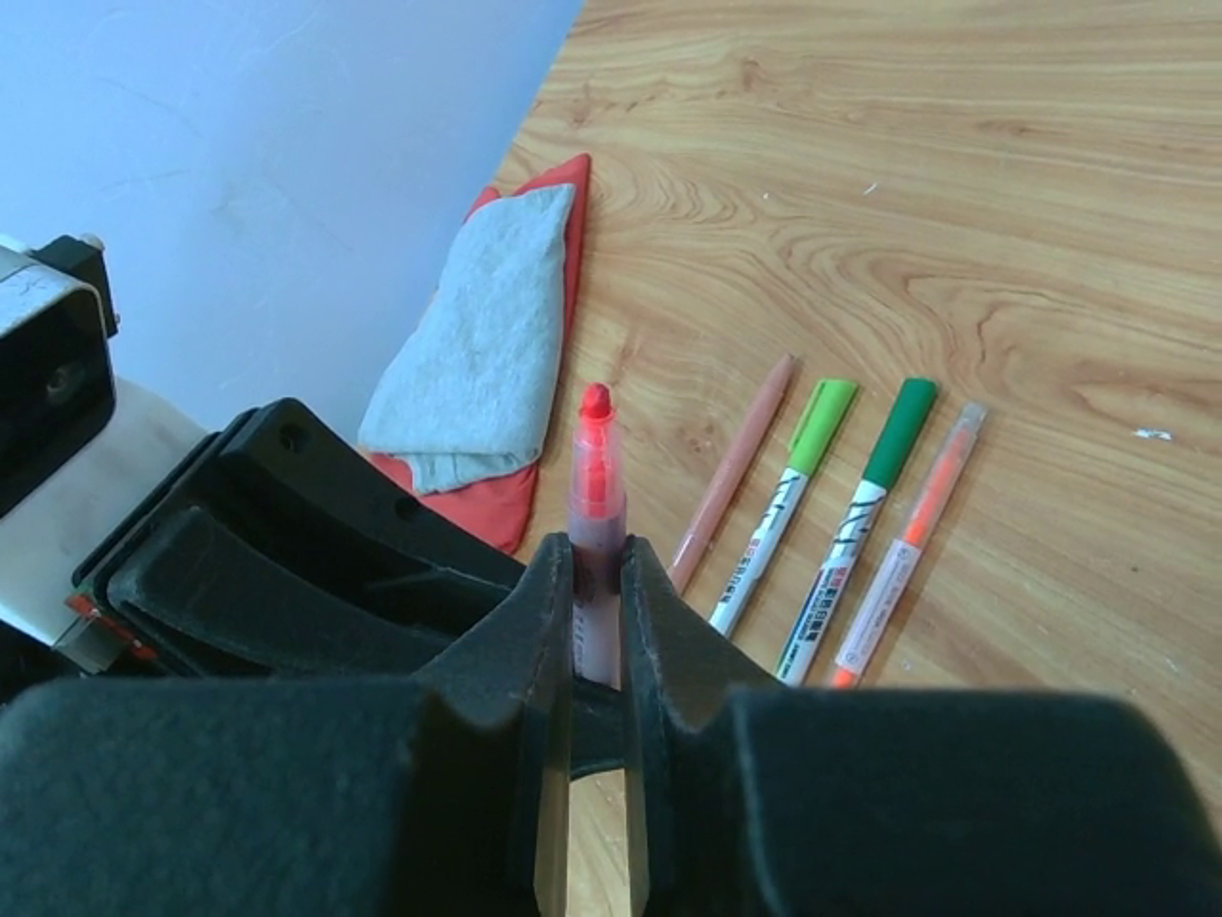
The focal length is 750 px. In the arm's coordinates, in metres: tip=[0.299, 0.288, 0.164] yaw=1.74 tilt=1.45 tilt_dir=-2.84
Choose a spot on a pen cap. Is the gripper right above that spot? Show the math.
Pen cap: at (829, 402)
Going straight down, the gripper lands at: (926, 679)
Error right in the image ≈ -0.011 m
Error up in the image ≈ 0.109 m
Image right, in the arm's axes = (cos(yaw), sin(yaw)) = (cos(1.74), sin(1.74)) = (-0.168, 0.986)
Image up, in the arm's axes = (-sin(yaw), cos(yaw)) = (-0.986, -0.168)
Move = error right × image right + error up × image up = -0.011 × (-0.168, 0.986) + 0.109 × (-0.986, -0.168) = (-0.106, -0.029) m
New position = tip + move = (0.299, 0.288) + (-0.106, -0.029) = (0.193, 0.259) m
Length of the move = √((-0.106)² + (-0.029)²) = 0.110 m
Lined up (within 0.02 m)? 0.110 ≥ 0.02, so no
